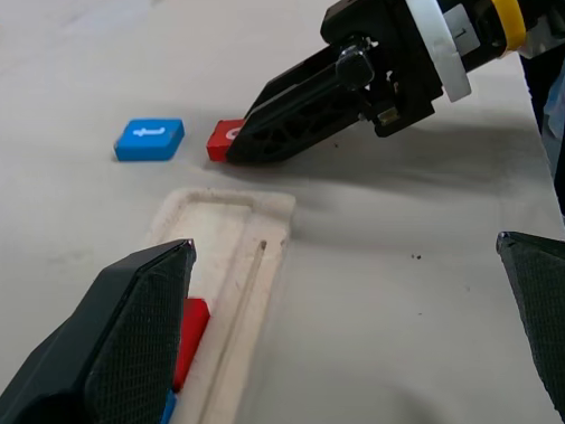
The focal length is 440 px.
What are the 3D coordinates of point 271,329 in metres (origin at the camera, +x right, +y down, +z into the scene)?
(-0.004, 0.041, 0.153)

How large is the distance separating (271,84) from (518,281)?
168mm

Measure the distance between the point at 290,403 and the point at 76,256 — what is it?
11.4 cm

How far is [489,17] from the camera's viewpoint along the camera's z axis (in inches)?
6.81

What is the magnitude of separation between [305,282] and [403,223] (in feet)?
0.176

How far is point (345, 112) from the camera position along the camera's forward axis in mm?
197

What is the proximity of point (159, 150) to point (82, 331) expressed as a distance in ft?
0.611

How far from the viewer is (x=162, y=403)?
81 millimetres

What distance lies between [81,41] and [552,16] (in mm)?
366

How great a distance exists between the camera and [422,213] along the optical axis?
194 millimetres

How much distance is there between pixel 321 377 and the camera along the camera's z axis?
0.137 m

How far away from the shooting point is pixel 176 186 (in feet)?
0.739

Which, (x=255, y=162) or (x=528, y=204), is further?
(x=255, y=162)

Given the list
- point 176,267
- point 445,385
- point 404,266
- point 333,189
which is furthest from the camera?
point 333,189

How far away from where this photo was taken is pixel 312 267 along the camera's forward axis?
0.573 feet

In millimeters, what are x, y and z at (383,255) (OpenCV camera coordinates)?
(41, 18, 176)

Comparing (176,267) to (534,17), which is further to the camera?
(534,17)

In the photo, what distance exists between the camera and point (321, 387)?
0.134m

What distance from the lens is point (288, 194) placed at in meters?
0.212

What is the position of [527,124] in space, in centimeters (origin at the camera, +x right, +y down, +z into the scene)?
(14.3, -5.1, 24.9)

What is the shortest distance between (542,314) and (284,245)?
112mm

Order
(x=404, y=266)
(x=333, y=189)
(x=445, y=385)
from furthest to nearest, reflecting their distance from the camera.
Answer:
(x=333, y=189) → (x=404, y=266) → (x=445, y=385)

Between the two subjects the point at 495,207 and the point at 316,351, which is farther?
the point at 495,207
